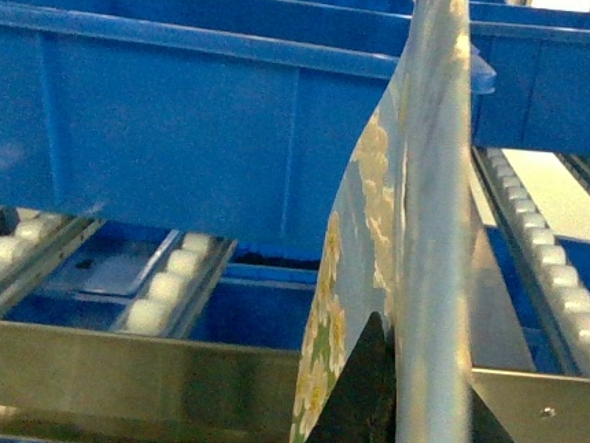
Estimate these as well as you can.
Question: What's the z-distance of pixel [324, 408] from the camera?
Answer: roughly 74 mm

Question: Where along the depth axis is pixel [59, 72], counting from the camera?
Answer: roughly 416 mm

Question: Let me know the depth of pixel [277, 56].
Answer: roughly 366 mm

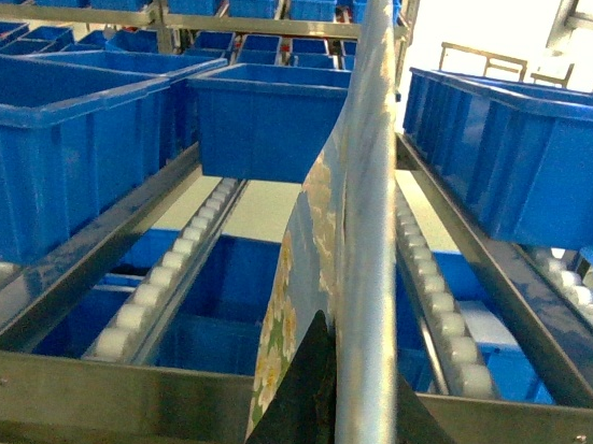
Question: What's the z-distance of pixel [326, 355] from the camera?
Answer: roughly 80 mm

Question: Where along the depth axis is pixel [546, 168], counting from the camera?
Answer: roughly 455 mm

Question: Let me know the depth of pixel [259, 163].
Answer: roughly 713 mm

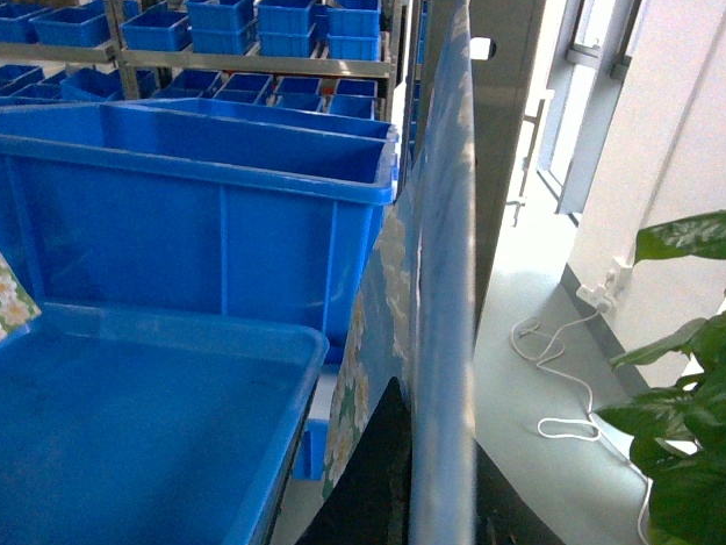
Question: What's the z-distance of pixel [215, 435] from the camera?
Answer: roughly 347 mm

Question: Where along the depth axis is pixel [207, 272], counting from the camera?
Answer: roughly 430 mm

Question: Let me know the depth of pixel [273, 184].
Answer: roughly 392 mm

